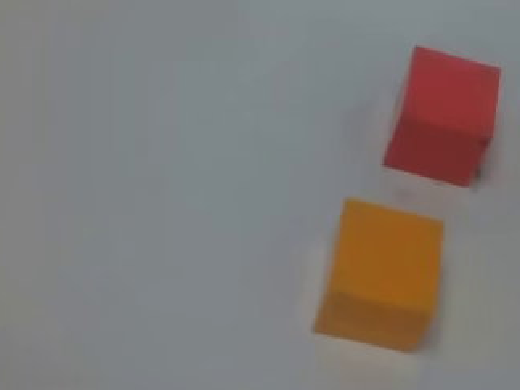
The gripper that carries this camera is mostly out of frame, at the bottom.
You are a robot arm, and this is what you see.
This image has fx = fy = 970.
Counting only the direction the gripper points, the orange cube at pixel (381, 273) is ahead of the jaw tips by 21.0 cm.
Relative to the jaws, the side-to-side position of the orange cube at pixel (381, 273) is 1.8 cm right.
